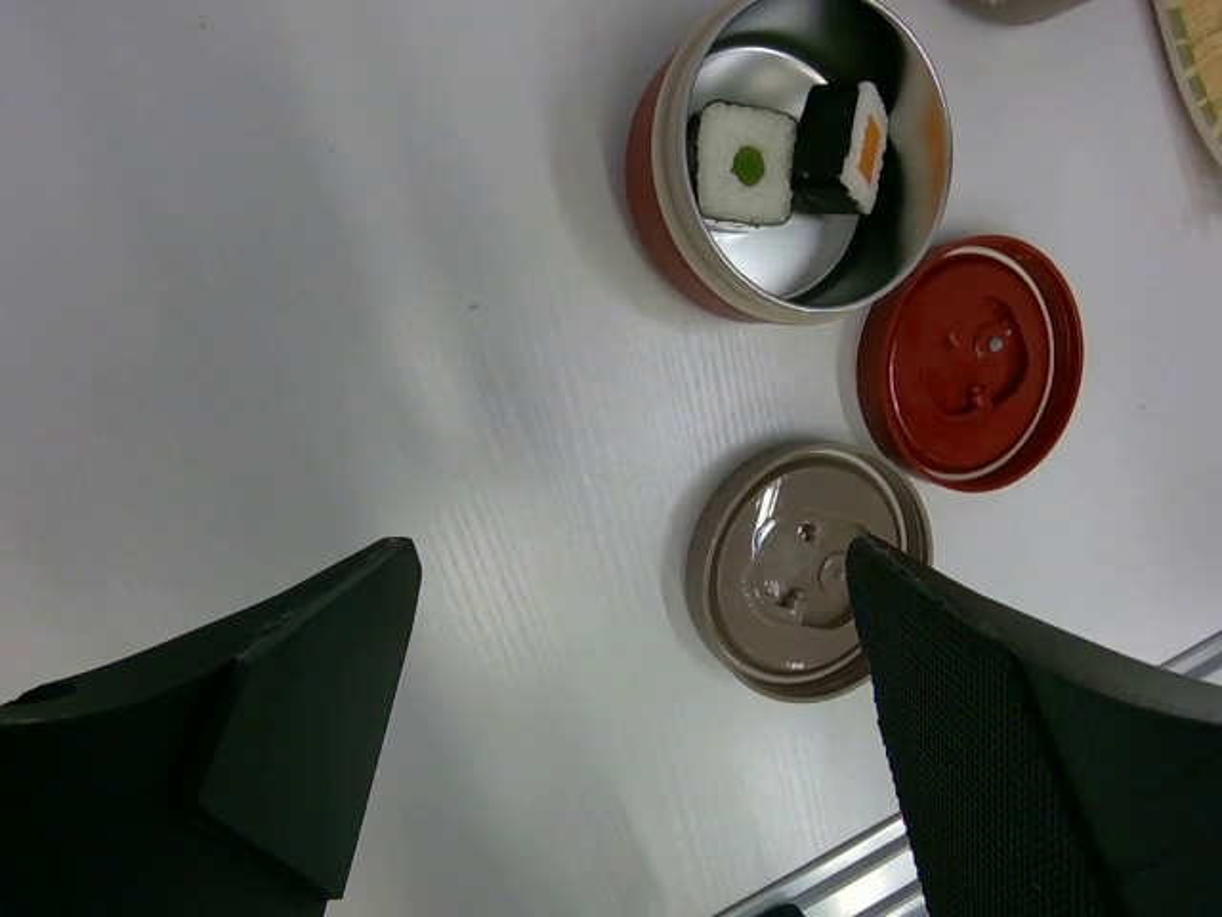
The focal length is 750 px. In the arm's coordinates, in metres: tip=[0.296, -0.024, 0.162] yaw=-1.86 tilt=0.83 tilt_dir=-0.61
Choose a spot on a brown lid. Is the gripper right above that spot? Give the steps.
Brown lid: pixel (778, 526)
Going straight down, the gripper lands at: (508, 475)
Gap right in the picture ≈ 0.117 m
Gap up in the picture ≈ -0.028 m
Picture right, in the arm's axes = (cos(yaw), sin(yaw)) = (cos(-1.86), sin(-1.86)) = (-0.285, -0.958)
Picture up, in the arm's axes = (-sin(yaw), cos(yaw)) = (0.958, -0.285)
Move = gap right * picture right + gap up * picture up = 0.117 * (-0.285, -0.958) + (-0.028) * (0.958, -0.285) = (-0.060, -0.104) m
Target = tip + move = (0.296, -0.024) + (-0.060, -0.104) = (0.236, -0.128) m
Length of the move = sqrt((-0.060)^2 + (-0.104)^2) = 0.120 m
Lined up (within 0.02 m)? 0.120 >= 0.02, so no
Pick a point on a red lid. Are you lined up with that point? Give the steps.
Red lid: pixel (969, 354)
Going straight down, the gripper lands at: (508, 475)
Gap right in the picture ≈ 0.218 m
Gap up in the picture ≈ 0.047 m
Picture right, in the arm's axes = (cos(yaw), sin(yaw)) = (cos(-1.86), sin(-1.86)) = (-0.285, -0.958)
Picture up, in the arm's axes = (-sin(yaw), cos(yaw)) = (0.958, -0.285)
Move = gap right * picture right + gap up * picture up = 0.218 * (-0.285, -0.958) + 0.047 * (0.958, -0.285) = (-0.017, -0.222) m
Target = tip + move = (0.296, -0.024) + (-0.017, -0.222) = (0.279, -0.246) m
Length of the move = sqrt((-0.017)^2 + (-0.222)^2) = 0.223 m
Lined up (within 0.02 m)? 0.223 >= 0.02, so no
